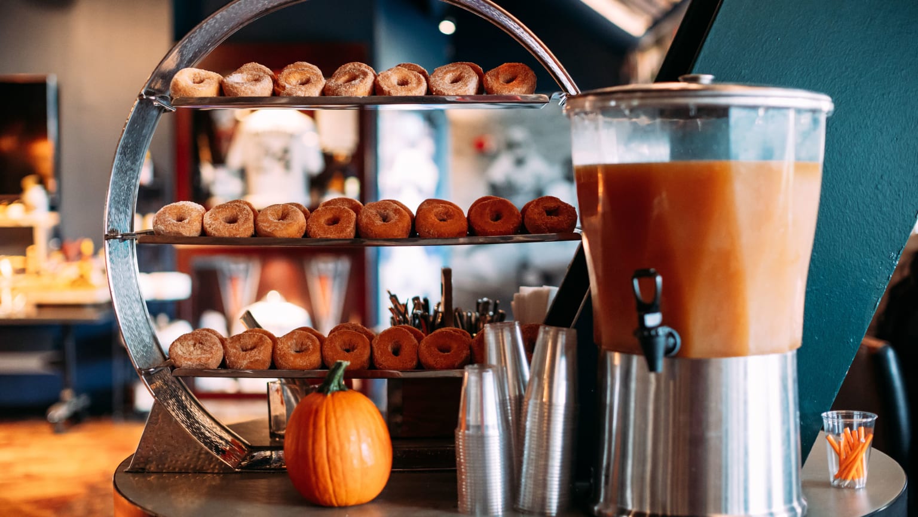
Operator: Would a 0.024 m slot accommodate the clear plastic cup at (848, 446) widthwise? Format: JSON
Robot: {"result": false}
Operator: Estimate the actual length of the clear plastic cup at (848, 446). Report lengths in m. Format: JSON
Robot: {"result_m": 0.10}
Operator: Tell me how wide the small orange pumpkin is. Report lengths in m. Format: JSON
Robot: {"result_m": 0.13}
Operator: Which one's longer overall, the sugared donut at (510, 79) or the dispenser lid? Format: JSON
Robot: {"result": "dispenser lid"}
Operator: Sanity check: how long is the top shelf of donuts at (358, 87) really, in m? Format: JSON
Robot: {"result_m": 0.51}
